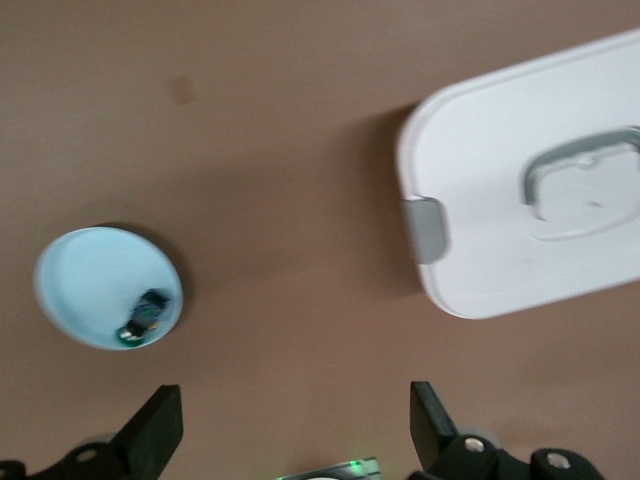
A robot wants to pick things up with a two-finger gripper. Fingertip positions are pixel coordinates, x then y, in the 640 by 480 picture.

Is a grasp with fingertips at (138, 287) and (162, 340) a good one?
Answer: Yes

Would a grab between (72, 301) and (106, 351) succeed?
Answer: No

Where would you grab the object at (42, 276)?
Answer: [[130, 299], [173, 333]]

